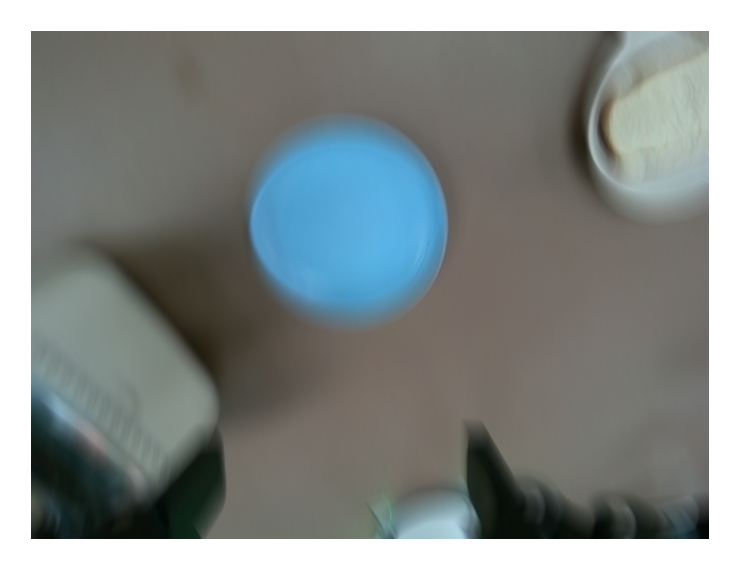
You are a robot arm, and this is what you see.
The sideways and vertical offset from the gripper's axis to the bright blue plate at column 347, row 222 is 0.018 meters to the left and 0.109 meters up.
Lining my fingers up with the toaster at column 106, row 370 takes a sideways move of 0.227 meters to the left.
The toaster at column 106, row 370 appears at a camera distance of 0.360 meters.
